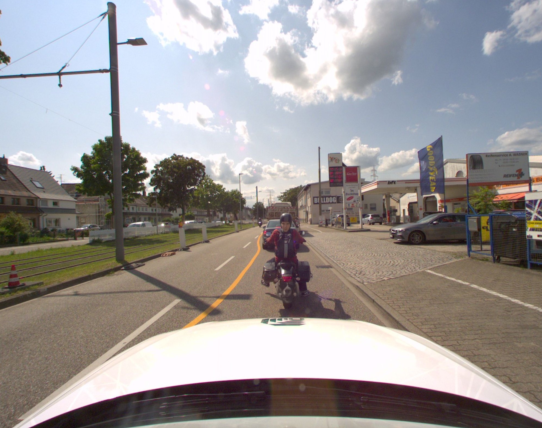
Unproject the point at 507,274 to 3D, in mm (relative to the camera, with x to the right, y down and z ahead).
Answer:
(5080, 1285, 5518)

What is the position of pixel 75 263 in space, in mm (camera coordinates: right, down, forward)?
(-8174, 2045, 11318)

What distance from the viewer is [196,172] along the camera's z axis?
46.3m

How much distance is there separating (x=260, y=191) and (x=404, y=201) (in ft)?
117

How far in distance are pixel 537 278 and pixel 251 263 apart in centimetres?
720

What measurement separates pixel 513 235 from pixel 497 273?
1.39m

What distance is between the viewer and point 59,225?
4088cm

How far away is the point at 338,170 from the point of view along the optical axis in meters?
25.5

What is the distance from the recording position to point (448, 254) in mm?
8635

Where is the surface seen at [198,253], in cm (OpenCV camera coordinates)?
(-349, 187, 1284)

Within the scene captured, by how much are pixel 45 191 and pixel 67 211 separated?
391 centimetres

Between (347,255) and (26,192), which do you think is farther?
(26,192)

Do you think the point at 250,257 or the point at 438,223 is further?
the point at 438,223

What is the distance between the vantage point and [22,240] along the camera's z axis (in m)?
24.8

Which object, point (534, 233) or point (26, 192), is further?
point (26, 192)

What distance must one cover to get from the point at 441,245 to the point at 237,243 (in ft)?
35.5

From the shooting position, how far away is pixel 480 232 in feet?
24.9

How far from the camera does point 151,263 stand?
10495 mm

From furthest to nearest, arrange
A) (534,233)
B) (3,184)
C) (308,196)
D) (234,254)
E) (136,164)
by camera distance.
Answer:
(308,196), (3,184), (136,164), (234,254), (534,233)

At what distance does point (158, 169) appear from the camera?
137 feet

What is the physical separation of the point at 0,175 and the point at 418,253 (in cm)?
4883

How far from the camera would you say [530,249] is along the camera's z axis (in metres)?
6.59

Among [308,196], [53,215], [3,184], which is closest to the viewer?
[3,184]
